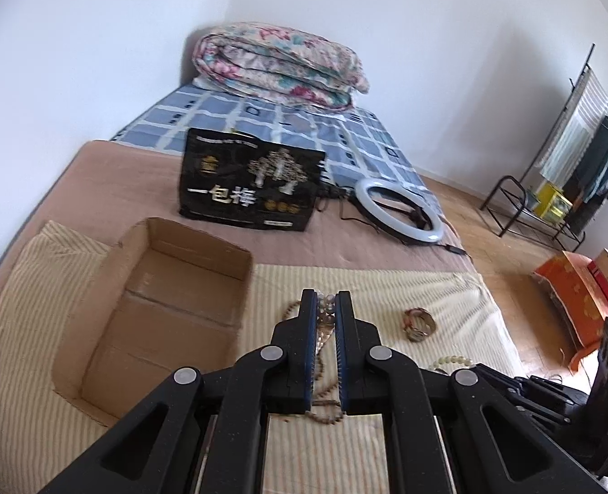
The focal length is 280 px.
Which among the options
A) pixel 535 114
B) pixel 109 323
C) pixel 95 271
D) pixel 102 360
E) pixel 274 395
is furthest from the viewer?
pixel 535 114

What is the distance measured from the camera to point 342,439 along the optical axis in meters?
0.272

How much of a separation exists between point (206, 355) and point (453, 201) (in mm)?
1940

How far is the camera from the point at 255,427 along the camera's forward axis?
0.054 m

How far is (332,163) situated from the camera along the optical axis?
2.632 ft

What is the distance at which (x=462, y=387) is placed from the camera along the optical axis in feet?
0.193

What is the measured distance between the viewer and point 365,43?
1240mm

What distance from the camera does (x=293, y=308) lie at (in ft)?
1.277

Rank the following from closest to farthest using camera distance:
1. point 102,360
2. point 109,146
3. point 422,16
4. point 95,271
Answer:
point 102,360
point 95,271
point 109,146
point 422,16

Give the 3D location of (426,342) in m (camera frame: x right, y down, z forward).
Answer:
(0.200, 0.163, 0.412)

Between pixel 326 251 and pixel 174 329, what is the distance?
296mm

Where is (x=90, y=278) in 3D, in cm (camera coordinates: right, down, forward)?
(-29.3, 4.9, 29.8)

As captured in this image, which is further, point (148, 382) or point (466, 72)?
point (466, 72)

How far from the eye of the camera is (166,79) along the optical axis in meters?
0.790

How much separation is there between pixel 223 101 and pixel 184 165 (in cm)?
68.0

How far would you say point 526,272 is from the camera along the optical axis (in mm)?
1416

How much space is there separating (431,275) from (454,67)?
5.154 ft

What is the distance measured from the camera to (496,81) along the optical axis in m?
1.325

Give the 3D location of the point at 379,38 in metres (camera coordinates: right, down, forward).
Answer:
(0.411, -1.184, 1.213)

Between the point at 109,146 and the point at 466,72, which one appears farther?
the point at 466,72

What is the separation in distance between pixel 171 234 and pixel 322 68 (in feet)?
3.082

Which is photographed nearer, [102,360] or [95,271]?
[102,360]

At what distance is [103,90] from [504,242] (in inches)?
88.57
